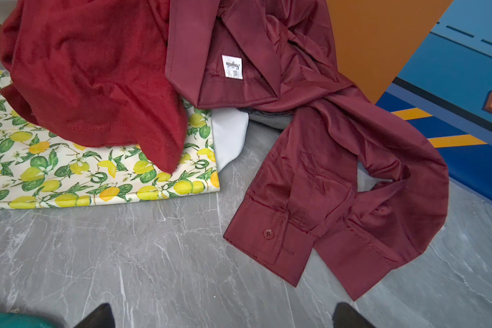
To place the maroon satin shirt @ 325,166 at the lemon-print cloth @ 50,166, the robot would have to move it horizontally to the left in the image.
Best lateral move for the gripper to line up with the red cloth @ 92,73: left.
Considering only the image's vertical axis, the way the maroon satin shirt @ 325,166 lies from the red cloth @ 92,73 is down.
